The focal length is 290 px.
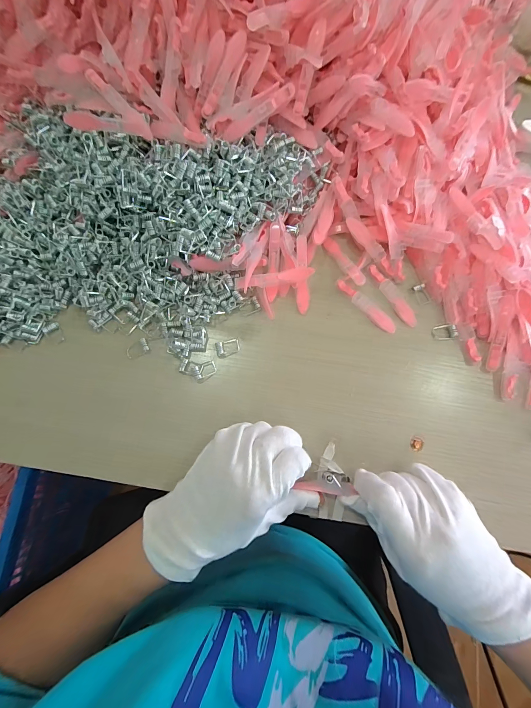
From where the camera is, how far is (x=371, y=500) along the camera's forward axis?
0.704ft

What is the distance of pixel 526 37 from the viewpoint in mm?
368

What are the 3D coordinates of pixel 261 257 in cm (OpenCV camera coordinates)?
(-0.4, -10.0, 30.3)

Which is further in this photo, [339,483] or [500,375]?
[500,375]

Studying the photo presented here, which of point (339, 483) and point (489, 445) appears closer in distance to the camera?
point (339, 483)

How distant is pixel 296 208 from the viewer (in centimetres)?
30.3

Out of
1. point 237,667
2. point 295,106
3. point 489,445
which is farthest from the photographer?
point 295,106

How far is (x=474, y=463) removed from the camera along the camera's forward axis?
27.0 cm

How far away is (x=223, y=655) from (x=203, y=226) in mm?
336

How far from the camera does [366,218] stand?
0.32 metres

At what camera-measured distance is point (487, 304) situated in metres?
0.29

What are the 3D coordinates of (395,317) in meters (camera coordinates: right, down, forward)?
(0.135, -0.038, 0.305)

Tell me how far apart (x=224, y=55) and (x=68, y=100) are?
6.41 inches

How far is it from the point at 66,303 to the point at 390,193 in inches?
13.99

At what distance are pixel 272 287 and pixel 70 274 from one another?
0.21 metres

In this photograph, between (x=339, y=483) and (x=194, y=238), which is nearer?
(x=339, y=483)

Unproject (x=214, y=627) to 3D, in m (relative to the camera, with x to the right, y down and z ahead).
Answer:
(-0.035, 0.187, 0.201)

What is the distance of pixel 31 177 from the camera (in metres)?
0.31

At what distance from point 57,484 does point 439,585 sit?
0.74m

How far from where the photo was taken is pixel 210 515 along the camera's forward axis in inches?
8.30

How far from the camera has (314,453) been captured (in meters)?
0.27

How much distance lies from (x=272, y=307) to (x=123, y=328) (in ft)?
0.52

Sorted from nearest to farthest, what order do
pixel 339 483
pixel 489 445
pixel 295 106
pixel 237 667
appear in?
pixel 237 667 < pixel 339 483 < pixel 489 445 < pixel 295 106
